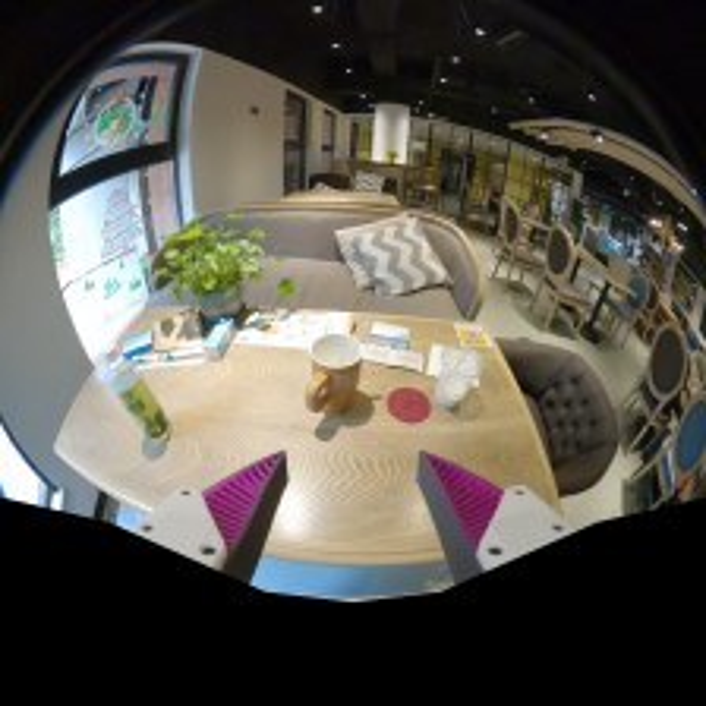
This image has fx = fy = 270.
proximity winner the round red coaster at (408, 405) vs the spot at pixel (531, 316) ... The round red coaster at (408, 405).
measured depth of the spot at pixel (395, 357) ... 0.64 m.
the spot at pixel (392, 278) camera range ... 1.29 m.
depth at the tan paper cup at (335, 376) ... 0.43 m.
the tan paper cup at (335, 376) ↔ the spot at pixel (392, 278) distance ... 0.97 m.
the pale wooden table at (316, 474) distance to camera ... 0.41 m.
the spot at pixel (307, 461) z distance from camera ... 0.43 m.
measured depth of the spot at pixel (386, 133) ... 3.75 m.
